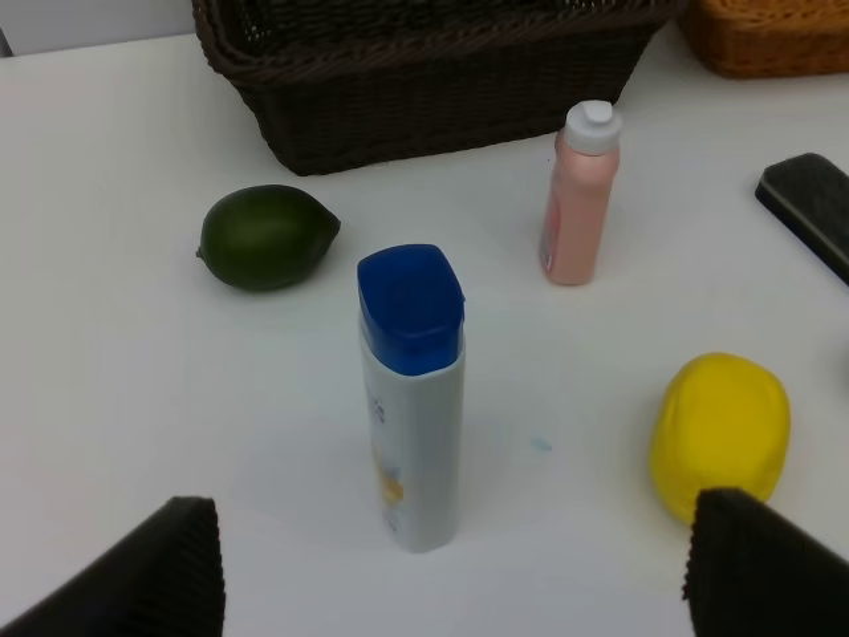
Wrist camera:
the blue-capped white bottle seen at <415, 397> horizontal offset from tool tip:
Left by 8 millimetres
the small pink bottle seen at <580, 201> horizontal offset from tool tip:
Right by 78 millimetres
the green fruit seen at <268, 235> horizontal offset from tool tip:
Left by 92 millimetres
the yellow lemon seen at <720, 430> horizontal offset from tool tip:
Right by 127 millimetres
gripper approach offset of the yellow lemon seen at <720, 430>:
211 millimetres
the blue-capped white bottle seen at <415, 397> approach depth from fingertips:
136 millimetres
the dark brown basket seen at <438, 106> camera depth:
511 millimetres
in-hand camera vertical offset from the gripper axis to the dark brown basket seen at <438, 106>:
Up by 2 millimetres
